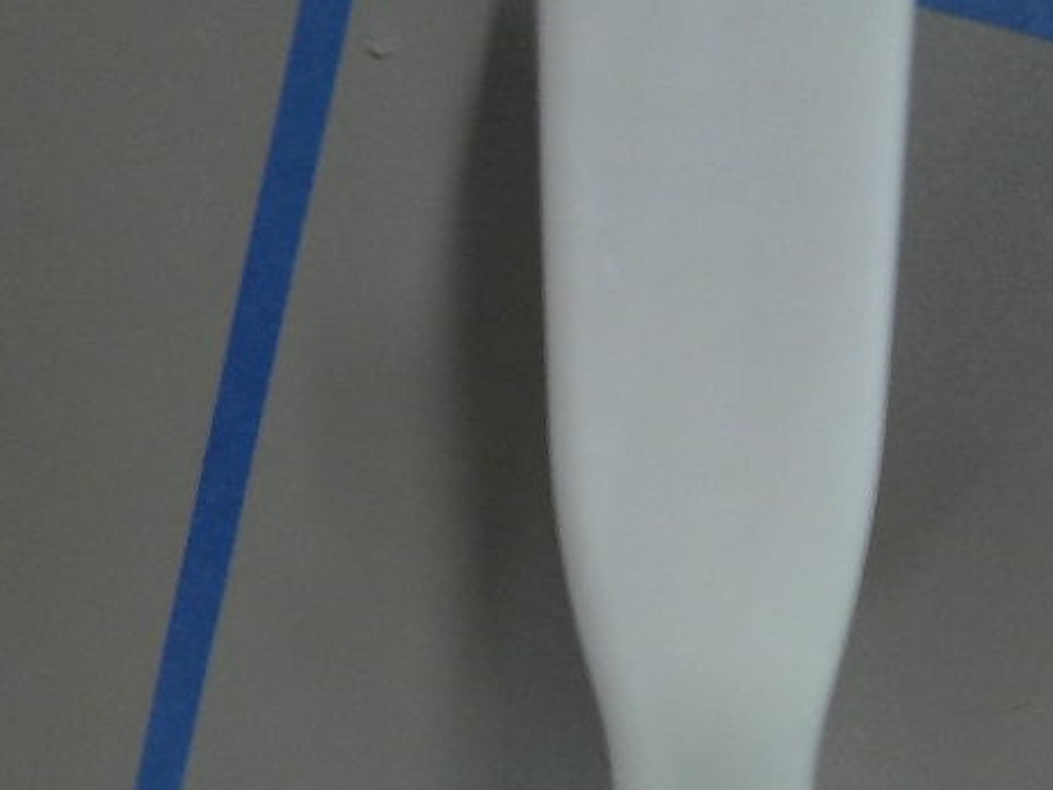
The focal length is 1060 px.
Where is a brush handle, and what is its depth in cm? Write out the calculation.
Pixel: (727, 97)
Edges: (558, 509), (869, 509)
Size in pixels = 869 - 558 = 311 px
True size ~ 4.5 cm
Depth = focal length * true size / size in pixels = 1060 * 4.5 / 311 = 15.3 cm
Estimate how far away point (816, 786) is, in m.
0.225
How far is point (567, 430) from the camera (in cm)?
15.0
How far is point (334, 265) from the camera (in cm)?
21.1
